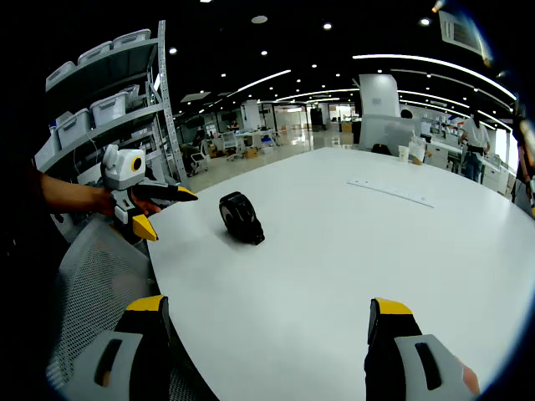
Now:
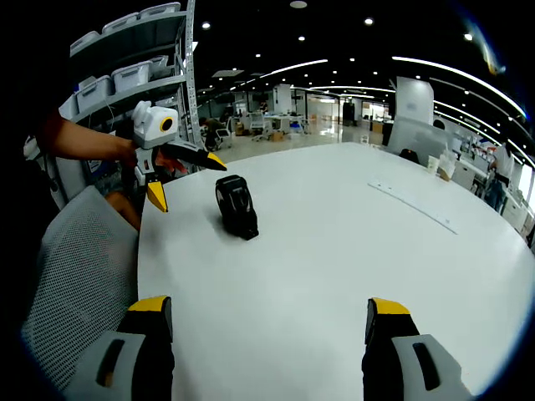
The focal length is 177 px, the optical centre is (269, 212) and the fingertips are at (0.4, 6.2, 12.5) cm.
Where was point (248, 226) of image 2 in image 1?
[255, 233]
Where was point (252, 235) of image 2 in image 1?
[259, 240]
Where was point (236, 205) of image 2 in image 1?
[244, 217]
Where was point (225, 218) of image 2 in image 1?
[232, 230]
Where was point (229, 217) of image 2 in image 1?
[237, 228]
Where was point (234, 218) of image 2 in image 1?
[242, 228]
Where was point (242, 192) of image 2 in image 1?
[247, 205]
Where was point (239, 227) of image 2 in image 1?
[247, 235]
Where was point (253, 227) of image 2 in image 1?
[260, 233]
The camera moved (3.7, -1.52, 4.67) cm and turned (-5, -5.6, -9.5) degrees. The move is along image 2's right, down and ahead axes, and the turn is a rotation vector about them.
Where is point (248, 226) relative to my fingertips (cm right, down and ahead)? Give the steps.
In image 1: (255, 233)
Lens distortion: small
Corrected for the turn = (255, 233) rotated by (5, 5.6, 9.5) degrees = (270, 216)
Disparity in x = 270 - 248 = 22 px
Pixels from centre = 270 - 269 = 1 px
Depth = (focal length * move right - pixels from centre * move ahead) / disparity = (177 * 3.7 - 1 * 4.67) / 22 = (654.9 - 4.67) / 22 = 650.23 / 22 = 29.6 cm
Right of the camera = (x - centre x) * depth / focal length = (248 - 269) * 29.6 / 177 = -3.5 cm
Down from the camera = (y - centre y) * depth / focal length = (226 - 212) * 29.6 / 177 = 2.3 cm
From the fingertips = (right, down, depth) - fingertips = (-3.5, 2.3, 29.6) - (0.4, 6.2, 12.5) = (-3.9, -3.9, 17.1) cm
Between the fingers? no
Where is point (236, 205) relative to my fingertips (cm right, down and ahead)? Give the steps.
In image 1: (244, 217)
Lens distortion: small
Corrected for the turn = (244, 217) rotated by (5, 5.6, 9.5) degrees = (262, 199)
Disparity in x = 262 - 236 = 26 px
Pixels from centre = 262 - 269 = -7 px
Depth = (focal length * move right - pixels from centre * move ahead) / disparity = (177 * 3.7 - (-7) * 4.67) / 26 = (654.9 - (-32.69)) / 26 = 687.59 / 26 = 26.4 cm
Right of the camera = (x - centre x) * depth / focal length = (236 - 269) * 26.4 / 177 = -4.9 cm
Down from the camera = (y - centre y) * depth / focal length = (205 - 212) * 26.4 / 177 = -1.0 cm
From the fingertips = (right, down, depth) - fingertips = (-4.9, -1.0, 26.4) - (0.4, 6.2, 12.5) = (-5.3, -7.2, 13.9) cm
Between the fingers? no
